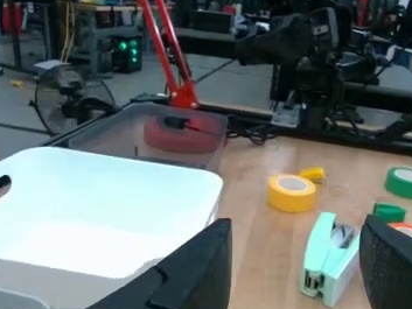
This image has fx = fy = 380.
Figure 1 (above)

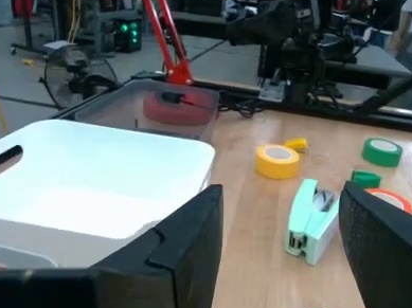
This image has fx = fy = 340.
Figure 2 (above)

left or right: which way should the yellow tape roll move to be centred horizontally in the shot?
Left
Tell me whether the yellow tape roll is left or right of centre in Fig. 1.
Right
